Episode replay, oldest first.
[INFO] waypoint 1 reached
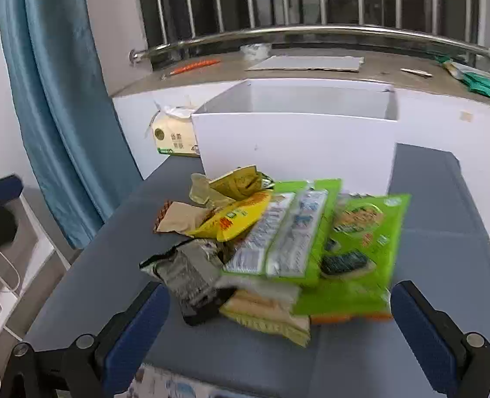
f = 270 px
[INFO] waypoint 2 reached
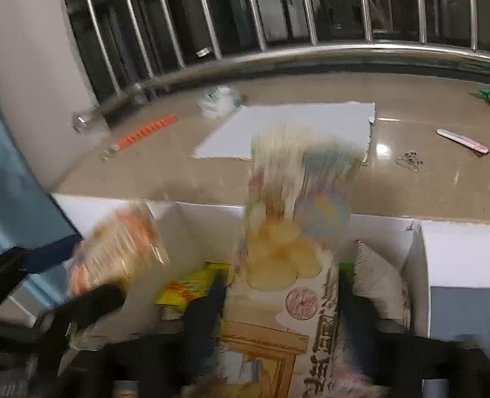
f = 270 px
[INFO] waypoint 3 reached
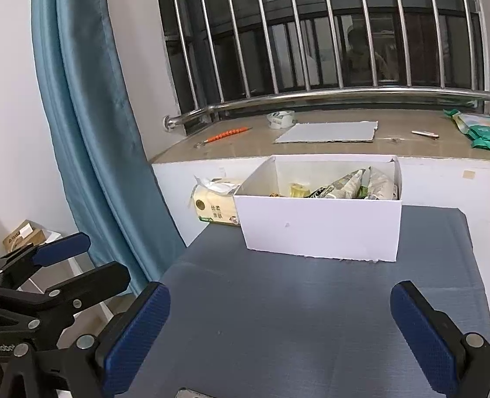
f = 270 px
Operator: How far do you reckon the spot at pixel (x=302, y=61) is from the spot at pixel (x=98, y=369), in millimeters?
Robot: 1016 millimeters
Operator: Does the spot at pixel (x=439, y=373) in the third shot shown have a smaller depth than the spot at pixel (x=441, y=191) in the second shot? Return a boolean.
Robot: true
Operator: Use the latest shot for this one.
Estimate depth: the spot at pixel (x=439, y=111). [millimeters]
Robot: 776 millimeters
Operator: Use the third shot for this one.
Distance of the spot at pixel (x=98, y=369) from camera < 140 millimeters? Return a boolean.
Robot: true
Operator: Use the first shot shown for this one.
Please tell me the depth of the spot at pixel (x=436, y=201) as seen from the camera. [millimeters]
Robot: 321 millimeters
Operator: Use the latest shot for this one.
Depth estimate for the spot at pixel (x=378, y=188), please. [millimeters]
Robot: 429 millimeters
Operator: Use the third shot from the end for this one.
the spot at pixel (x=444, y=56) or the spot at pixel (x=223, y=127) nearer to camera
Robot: the spot at pixel (x=223, y=127)
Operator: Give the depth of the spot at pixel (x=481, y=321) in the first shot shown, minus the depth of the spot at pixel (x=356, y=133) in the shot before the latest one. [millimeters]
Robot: -177 millimeters
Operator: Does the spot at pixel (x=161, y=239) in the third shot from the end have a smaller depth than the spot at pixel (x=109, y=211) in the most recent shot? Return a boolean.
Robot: true
